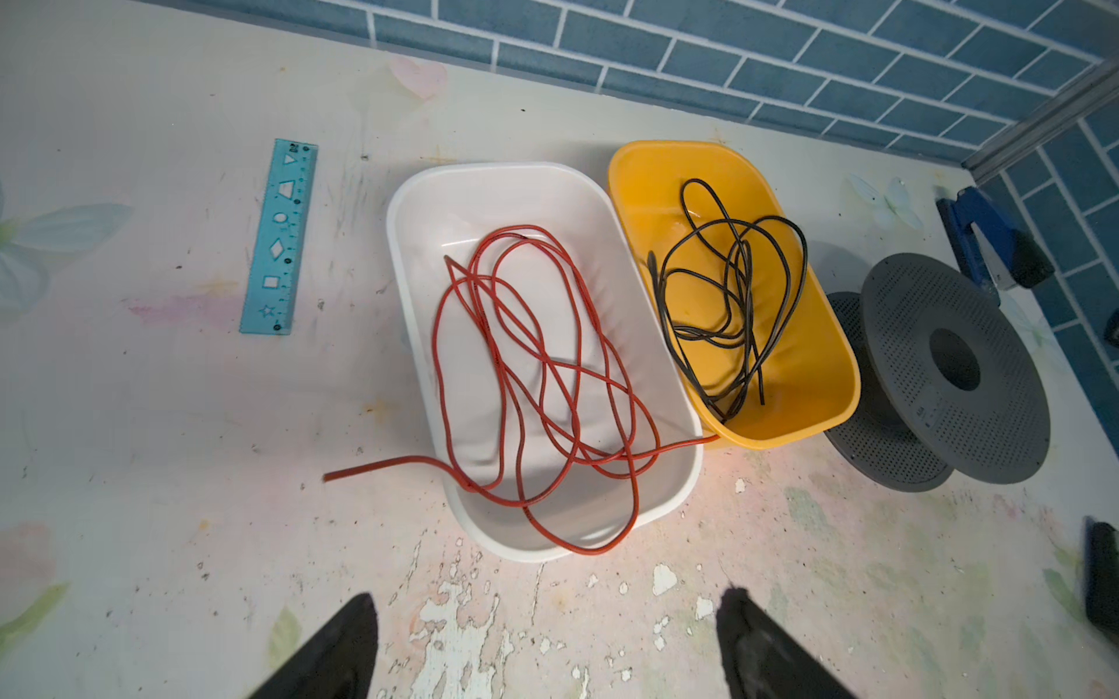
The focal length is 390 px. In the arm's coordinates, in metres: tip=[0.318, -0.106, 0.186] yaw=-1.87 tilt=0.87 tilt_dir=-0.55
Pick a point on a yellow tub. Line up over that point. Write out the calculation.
Yellow tub: pixel (805, 363)
Going straight down, the gripper lands at: (462, 570)
Gap right in the image ≈ 0.289 m
Gap up in the image ≈ 0.153 m
Image right, in the arm's axes = (cos(yaw), sin(yaw)) = (cos(-1.87), sin(-1.87)) = (-0.295, -0.956)
Image up, in the arm's axes = (-sin(yaw), cos(yaw)) = (0.956, -0.295)
Move = gap right × image right + gap up × image up = 0.289 × (-0.295, -0.956) + 0.153 × (0.956, -0.295) = (0.061, -0.321) m
Goal = tip + move = (0.318, -0.106) + (0.061, -0.321) = (0.379, -0.427) m
Length of the move = √(0.061² + (-0.321)²) = 0.327 m
Lined up to begin with (within 0.02 m)? 0.327 ≥ 0.02, so no
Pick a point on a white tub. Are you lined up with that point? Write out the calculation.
White tub: pixel (496, 200)
Going straight down, the gripper lands at: (462, 570)
Gap right in the image ≈ 0.004 m
Gap up in the image ≈ 0.250 m
Image right, in the arm's axes = (cos(yaw), sin(yaw)) = (cos(-1.87), sin(-1.87)) = (-0.295, -0.956)
Image up, in the arm's axes = (-sin(yaw), cos(yaw)) = (0.956, -0.295)
Move = gap right × image right + gap up × image up = 0.004 × (-0.295, -0.956) + 0.250 × (0.956, -0.295) = (0.238, -0.078) m
Goal = tip + move = (0.318, -0.106) + (0.238, -0.078) = (0.556, -0.184) m
Length of the move = √(0.238² + (-0.078)²) = 0.250 m
Lined up (within 0.02 m)? 0.250 ≥ 0.02, so no
